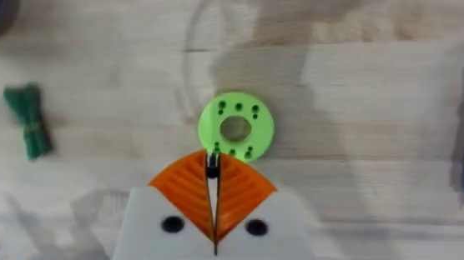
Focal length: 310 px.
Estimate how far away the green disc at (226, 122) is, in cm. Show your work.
Physical size ≈ 8.7 cm
Edges: (201, 116), (273, 134)
Apparent size = √((273 - 201)² + (134 - 116)²) = 74 px
Distance from the camera = focal length · physical size / apparent size = 310 · 8.7 / 74 = 36.4 cm
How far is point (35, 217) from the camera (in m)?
0.452
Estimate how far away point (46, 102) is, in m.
0.392
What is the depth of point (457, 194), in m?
0.379
